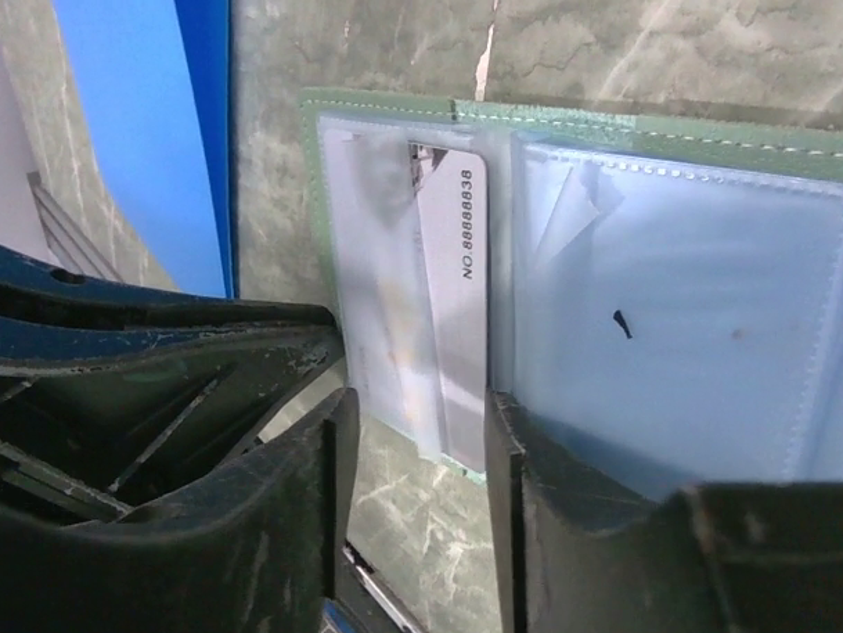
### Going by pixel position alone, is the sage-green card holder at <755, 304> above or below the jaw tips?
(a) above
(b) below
(a)

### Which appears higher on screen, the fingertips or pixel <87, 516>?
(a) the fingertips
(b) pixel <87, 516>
(a)

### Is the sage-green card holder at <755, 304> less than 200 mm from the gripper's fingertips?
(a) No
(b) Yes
(b)

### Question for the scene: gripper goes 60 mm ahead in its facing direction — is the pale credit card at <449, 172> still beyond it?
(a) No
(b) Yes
(a)

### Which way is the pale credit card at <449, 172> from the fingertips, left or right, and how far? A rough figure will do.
Right 6 mm

